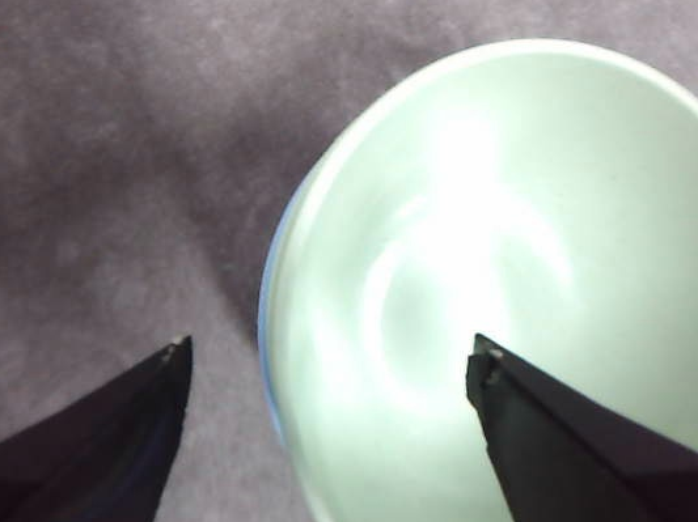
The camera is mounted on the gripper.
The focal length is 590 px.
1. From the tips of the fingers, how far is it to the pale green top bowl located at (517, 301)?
113 mm
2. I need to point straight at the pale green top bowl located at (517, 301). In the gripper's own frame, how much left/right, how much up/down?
right by 69 mm, then down by 29 mm
